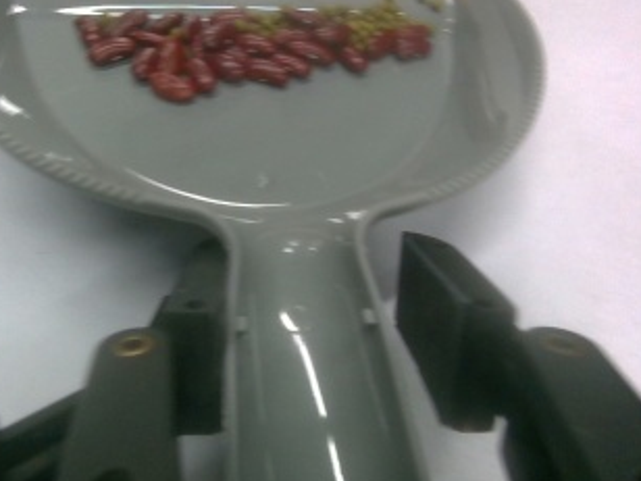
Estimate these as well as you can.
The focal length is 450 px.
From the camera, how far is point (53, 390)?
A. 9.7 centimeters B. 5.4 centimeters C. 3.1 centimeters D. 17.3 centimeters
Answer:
A. 9.7 centimeters
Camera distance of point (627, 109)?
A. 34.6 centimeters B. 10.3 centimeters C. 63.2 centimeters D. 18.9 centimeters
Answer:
D. 18.9 centimeters
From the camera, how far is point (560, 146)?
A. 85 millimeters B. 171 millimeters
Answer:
B. 171 millimeters
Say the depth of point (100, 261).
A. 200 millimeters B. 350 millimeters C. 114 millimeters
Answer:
C. 114 millimeters
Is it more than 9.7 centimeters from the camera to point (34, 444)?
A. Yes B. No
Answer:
B. No
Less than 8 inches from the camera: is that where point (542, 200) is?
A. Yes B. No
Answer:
A. Yes
